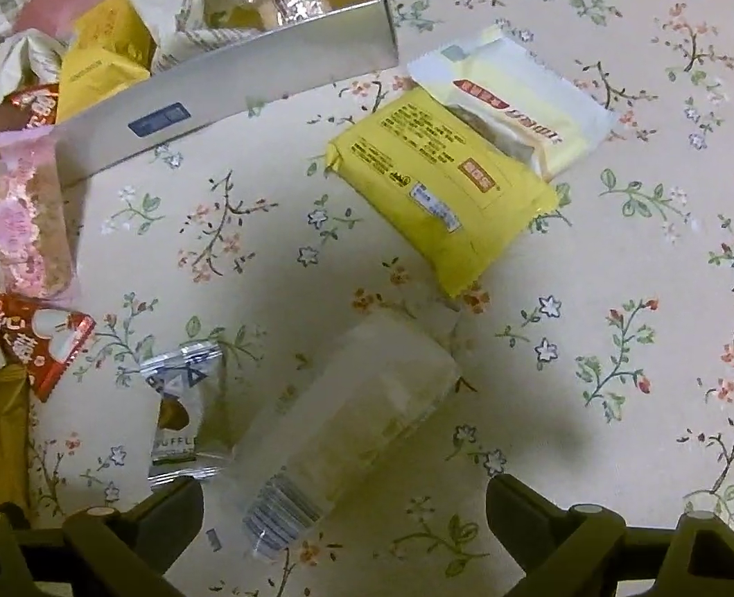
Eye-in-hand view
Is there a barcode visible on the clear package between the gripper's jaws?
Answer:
Yes, a barcode is visible at its lower end.
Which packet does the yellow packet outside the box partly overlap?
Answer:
The pale white packet beside it
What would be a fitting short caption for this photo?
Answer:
Wrapped snacks scattered on a flowery cloth
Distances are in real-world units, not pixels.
Could you work out the distance between pixel (536, 193) and pixel (443, 209)? Roughly is fine. Say it as you would aloud.
Answer:
four centimetres
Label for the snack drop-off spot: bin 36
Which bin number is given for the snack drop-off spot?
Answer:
Bin 36
